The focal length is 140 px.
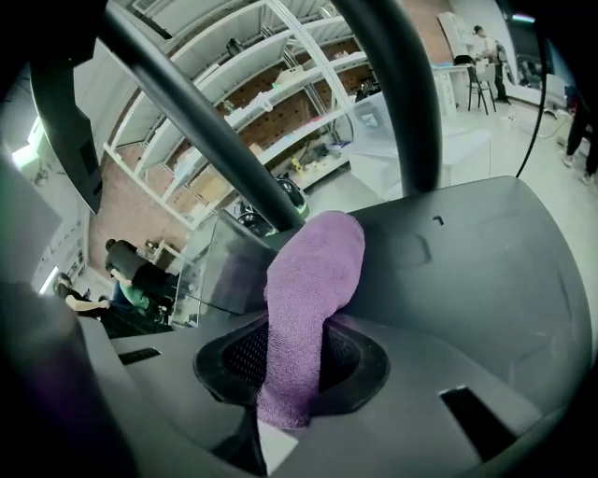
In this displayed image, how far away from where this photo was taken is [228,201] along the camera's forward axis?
1959 mm

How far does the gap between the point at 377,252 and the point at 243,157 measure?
0.181 metres

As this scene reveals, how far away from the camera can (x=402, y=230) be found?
0.378ft

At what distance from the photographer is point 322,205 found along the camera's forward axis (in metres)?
1.285

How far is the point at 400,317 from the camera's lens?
0.081m

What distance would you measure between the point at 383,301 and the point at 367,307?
0.53 inches

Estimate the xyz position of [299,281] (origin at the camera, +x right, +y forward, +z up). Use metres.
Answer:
(0.002, 0.087, -0.026)

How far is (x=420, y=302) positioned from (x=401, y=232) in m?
0.064

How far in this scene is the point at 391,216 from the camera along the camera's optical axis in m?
0.129

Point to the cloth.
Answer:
(309,289)

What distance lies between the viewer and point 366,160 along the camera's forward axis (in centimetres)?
86.8

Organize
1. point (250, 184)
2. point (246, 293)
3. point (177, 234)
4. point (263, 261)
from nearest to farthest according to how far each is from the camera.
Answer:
1. point (246, 293)
2. point (263, 261)
3. point (250, 184)
4. point (177, 234)

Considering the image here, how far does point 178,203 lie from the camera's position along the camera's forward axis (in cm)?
177.9

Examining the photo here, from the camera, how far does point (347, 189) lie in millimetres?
1226

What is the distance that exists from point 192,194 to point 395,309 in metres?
2.409

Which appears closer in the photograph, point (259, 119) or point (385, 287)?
point (385, 287)

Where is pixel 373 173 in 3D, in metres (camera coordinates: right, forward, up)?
(0.553, 0.877, 0.486)

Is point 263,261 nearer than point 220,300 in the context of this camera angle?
No
